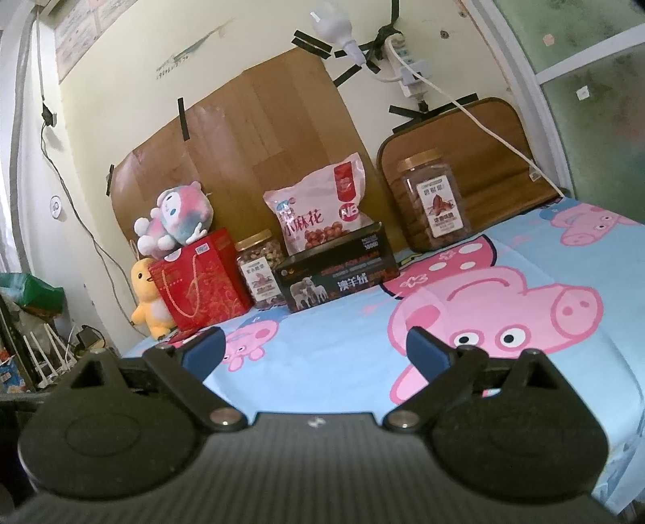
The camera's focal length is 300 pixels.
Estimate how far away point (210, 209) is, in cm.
69.2
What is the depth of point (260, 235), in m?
0.641
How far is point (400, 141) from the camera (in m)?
0.608
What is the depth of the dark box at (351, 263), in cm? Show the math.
True span ≈ 19.9 cm
Opposite edges: (281, 291), (390, 248)
Apparent span = √((390 − 281)² + (291 − 248)²) = 117 px
Depth = focal length × true span ÷ apparent span = 300 × 19.9 ÷ 117 = 51.0 cm
